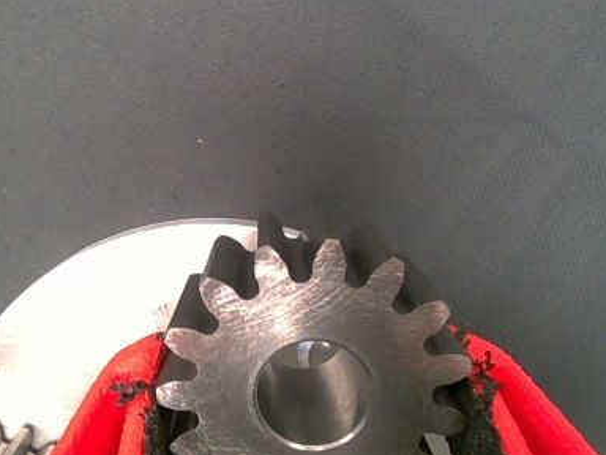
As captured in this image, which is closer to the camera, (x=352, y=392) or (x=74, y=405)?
(x=352, y=392)

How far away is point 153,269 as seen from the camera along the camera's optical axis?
0.461 ft

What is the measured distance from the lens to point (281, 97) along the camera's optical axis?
5.55 inches

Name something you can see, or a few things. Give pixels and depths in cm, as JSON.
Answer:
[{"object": "smaller gear", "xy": [317, 379], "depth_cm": 9.0}]

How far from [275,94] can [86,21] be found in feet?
0.15

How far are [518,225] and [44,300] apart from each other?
11.6 cm

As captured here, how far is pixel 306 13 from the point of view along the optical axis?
5.41 inches

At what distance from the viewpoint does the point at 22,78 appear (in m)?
0.13

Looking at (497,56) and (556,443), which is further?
(497,56)

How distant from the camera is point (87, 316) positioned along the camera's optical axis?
0.463 ft

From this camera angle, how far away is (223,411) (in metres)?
0.08

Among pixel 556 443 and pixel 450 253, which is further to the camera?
pixel 450 253

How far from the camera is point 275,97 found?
0.462 feet

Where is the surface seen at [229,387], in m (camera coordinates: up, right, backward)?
(-0.020, -0.009, -0.077)

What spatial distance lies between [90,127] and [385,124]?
70mm

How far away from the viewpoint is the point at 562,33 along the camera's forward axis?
144 millimetres

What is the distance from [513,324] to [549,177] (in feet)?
0.12

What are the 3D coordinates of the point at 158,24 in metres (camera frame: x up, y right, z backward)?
(0.047, -0.033, -0.135)
